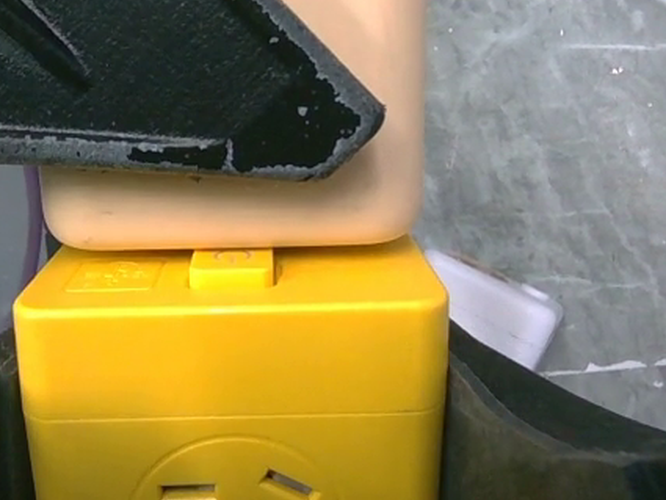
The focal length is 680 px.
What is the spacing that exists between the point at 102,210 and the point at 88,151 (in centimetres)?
1.5

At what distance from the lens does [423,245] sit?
0.331m

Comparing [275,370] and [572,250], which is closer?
[275,370]

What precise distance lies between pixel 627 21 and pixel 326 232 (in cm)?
26.1

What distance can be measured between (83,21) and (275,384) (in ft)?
0.166

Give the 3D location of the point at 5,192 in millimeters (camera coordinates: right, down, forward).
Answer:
(-218, -38, 433)

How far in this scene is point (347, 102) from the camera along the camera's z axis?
7.9 centimetres

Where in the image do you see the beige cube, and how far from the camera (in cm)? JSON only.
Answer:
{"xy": [287, 207], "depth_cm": 9.4}

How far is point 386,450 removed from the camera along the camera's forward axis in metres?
0.093

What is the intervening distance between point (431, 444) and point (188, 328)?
3.6 cm

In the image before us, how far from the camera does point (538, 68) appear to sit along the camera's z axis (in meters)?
0.314

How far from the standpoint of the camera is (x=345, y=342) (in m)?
0.089

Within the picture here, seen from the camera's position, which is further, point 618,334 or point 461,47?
point 461,47

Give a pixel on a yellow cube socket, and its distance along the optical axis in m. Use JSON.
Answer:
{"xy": [232, 450], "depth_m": 0.090}

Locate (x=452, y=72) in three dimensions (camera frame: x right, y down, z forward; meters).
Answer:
(0.056, -0.085, 0.328)

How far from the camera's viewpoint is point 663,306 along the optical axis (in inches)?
11.60

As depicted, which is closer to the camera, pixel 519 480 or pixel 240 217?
pixel 519 480

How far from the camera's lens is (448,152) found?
328mm

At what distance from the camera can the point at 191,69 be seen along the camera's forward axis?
7.7 centimetres
